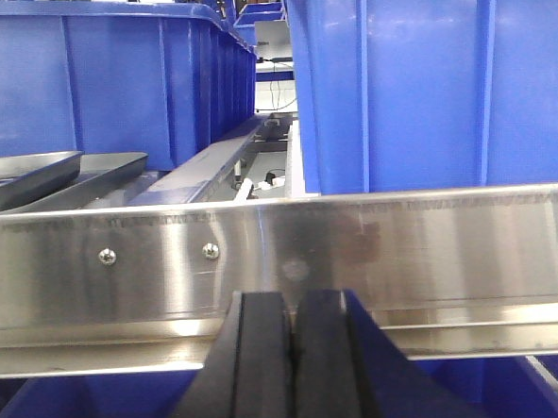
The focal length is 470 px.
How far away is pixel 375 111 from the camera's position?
26.2cm

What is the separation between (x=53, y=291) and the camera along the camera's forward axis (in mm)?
257

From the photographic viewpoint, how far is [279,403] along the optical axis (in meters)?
0.07

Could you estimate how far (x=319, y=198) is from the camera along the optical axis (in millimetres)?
247

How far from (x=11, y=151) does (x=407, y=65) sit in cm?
45.1

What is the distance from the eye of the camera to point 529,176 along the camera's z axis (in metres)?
0.26

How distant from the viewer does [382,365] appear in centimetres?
8.0

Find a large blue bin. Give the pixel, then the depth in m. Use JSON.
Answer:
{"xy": [105, 90], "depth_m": 0.499}

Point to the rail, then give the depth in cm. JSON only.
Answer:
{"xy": [437, 259], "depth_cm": 25.1}

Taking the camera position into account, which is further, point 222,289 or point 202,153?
point 202,153

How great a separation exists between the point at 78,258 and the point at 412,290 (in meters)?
0.18

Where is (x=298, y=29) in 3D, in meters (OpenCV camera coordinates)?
(0.012, -0.107, 0.276)

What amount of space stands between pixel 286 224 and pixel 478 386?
774mm

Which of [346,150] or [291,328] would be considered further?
[346,150]

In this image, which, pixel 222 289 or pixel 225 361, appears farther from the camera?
pixel 222 289

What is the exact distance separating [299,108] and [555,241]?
0.16 m

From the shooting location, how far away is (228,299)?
0.837ft

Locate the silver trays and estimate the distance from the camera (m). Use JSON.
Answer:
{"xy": [39, 178], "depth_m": 0.347}

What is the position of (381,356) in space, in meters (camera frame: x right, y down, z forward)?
(0.018, 0.026, 0.083)

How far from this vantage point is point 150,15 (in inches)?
18.39
